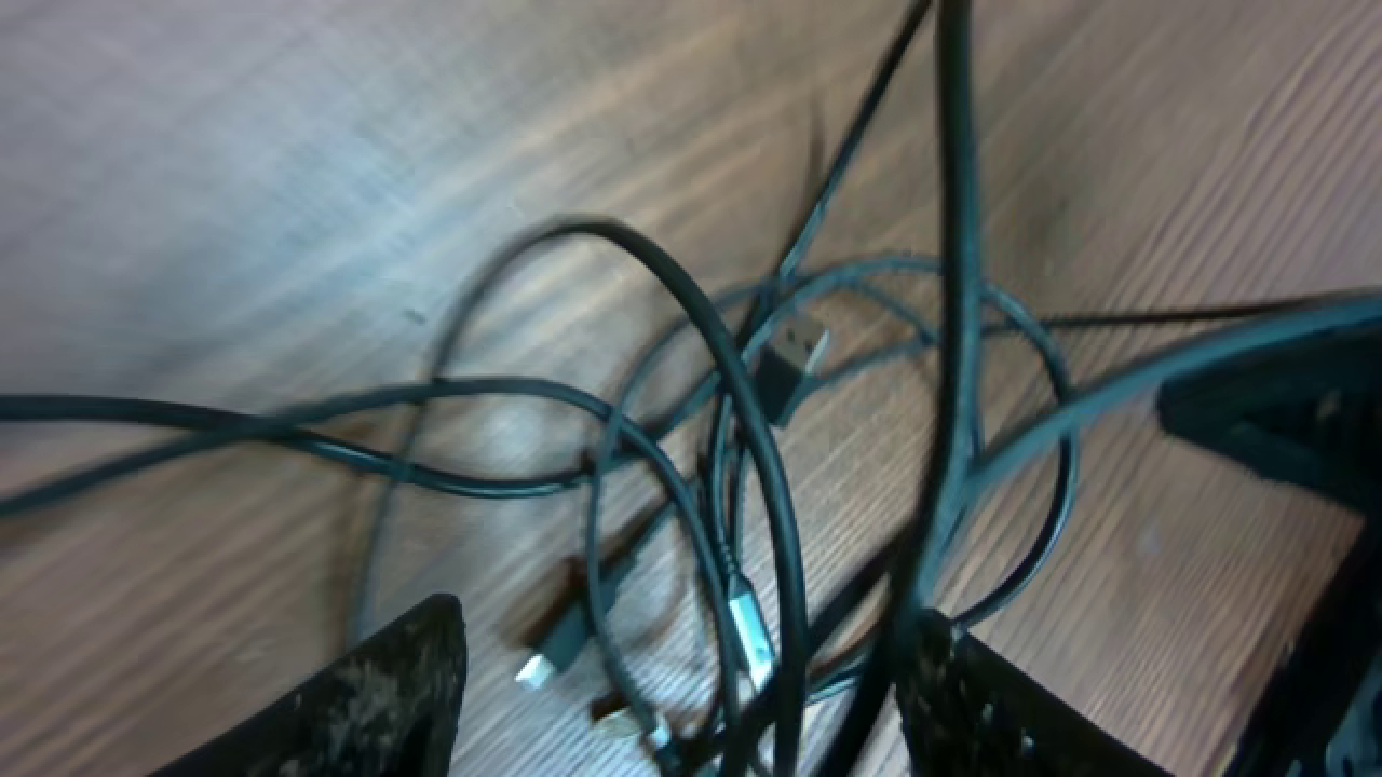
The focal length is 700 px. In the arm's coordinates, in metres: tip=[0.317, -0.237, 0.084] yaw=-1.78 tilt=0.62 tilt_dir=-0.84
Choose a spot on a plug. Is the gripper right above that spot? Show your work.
Plug: at (564, 629)
Going straight down, the gripper lands at: (546, 528)
Offset right in the image ≈ 0.004 m
Offset up in the image ≈ -0.026 m
Image right, in the arm's axes = (cos(yaw), sin(yaw)) = (cos(-1.78), sin(-1.78)) = (-0.208, -0.978)
Image up, in the arm's axes = (-sin(yaw), cos(yaw)) = (0.978, -0.208)
Move = offset right × image right + offset up × image up = 0.004 × (-0.208, -0.978) + (-0.026) × (0.978, -0.208) = (-0.026, 0.001) m
Goal = tip + move = (0.317, -0.237) + (-0.026, 0.001) = (0.291, -0.236) m
Length of the move = √((-0.026)² + 0.001²) = 0.026 m
Lined up (within 0.02 m)? 0.026 ≥ 0.02, so no
